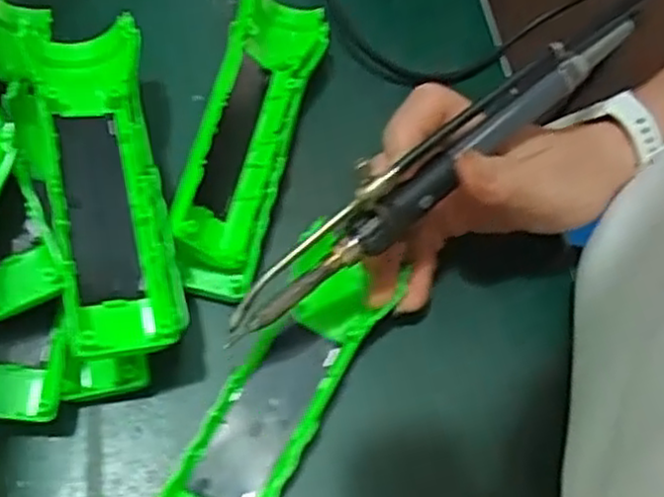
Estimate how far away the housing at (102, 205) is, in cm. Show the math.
Edge pixels: (80, 40), (137, 353)
Real span across the line of sight: about 14.4 cm
Span in pixels = sqrt((137 - 80)^2 + (353 - 40)^2) = 318 px
Focal length: about 740 px
Distance = focal length * real span / span in pixels = 740 * 14.4 / 318 = 33.5 cm
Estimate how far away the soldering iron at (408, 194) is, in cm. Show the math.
Edge pixels: (231, 339), (624, 12)
Real span across the line of sight: about 21.0 cm
Span in pixels = sqrt((624 - 231)^2 + (339 - 12)^2) = 511 px
Distance = focal length * real span / span in pixels = 740 * 21.0 / 511 = 30.4 cm
